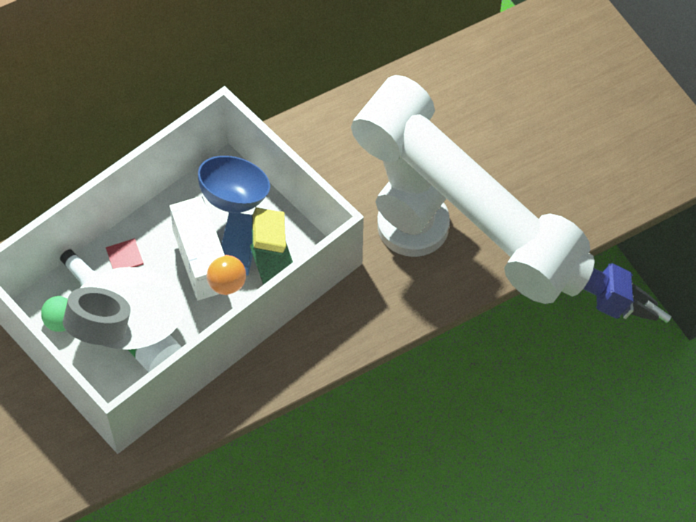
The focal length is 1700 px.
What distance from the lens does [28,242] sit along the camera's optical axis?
3.143 meters

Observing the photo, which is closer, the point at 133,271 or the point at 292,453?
the point at 133,271

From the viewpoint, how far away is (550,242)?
2.923 m

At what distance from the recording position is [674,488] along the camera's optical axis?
3817 mm

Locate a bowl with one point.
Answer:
(233,183)

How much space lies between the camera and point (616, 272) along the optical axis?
2.999 meters

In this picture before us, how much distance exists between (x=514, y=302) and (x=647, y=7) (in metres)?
0.875

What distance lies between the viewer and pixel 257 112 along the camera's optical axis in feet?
13.098

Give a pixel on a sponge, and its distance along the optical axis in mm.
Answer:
(268, 230), 3167 mm

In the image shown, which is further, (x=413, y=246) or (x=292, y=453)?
(x=292, y=453)

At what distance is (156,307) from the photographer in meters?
3.133

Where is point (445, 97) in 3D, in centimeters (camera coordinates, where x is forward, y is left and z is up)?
(348.6, -20.0, 33.5)

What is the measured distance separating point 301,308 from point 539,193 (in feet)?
1.772

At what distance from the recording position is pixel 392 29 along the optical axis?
4.012 m

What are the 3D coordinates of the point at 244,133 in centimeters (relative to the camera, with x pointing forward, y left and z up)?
(331.6, 20.2, 25.0)

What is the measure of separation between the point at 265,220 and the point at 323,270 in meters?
0.143

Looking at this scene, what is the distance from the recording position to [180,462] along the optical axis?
3.078 meters

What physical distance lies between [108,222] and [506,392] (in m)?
1.116
